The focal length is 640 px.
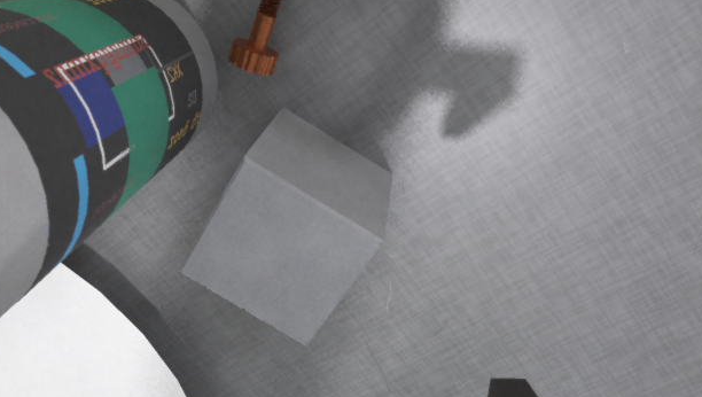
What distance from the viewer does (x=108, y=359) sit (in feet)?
0.780

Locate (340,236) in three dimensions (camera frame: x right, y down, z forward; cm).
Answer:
(-0.3, 1.0, 16.5)

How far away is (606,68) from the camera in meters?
0.190

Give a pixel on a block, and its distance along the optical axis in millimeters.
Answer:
[293, 227], 166 millimeters

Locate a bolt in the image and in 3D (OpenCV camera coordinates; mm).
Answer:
(257, 45), at (-28, -45, 188)

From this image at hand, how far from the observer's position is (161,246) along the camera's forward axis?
9.05 inches

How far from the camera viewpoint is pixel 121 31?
0.505 ft

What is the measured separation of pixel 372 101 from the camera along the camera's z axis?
20.1 centimetres

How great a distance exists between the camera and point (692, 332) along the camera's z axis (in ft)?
0.723

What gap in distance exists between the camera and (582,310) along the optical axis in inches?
8.72

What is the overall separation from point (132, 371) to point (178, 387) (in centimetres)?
1.9

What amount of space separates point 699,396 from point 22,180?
0.227 metres

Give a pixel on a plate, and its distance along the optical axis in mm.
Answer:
[54,389], 257 mm

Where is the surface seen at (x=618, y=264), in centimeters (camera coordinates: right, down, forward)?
(8.7, 2.1, 21.4)

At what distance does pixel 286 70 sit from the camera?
200mm

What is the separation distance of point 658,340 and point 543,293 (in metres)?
0.042

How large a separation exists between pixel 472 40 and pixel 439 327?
10.0 cm
